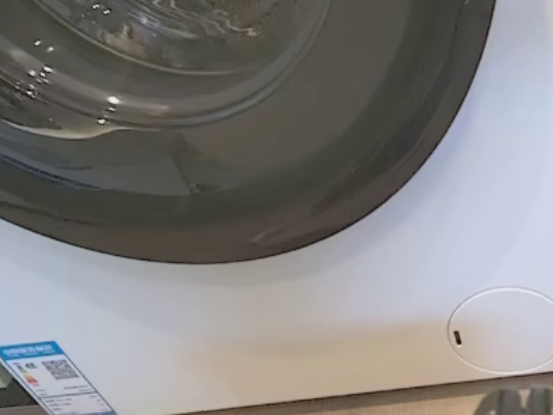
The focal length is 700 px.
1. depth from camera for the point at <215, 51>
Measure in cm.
Roughly 54.1 cm.
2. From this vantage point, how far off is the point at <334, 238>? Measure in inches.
Roughly 23.0 in.
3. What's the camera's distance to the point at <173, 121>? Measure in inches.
Roughly 22.0 in.
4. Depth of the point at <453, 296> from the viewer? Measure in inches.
Roughly 23.4 in.
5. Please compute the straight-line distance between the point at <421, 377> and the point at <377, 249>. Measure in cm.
Roughly 16.5 cm.
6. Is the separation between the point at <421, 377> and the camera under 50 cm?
No.
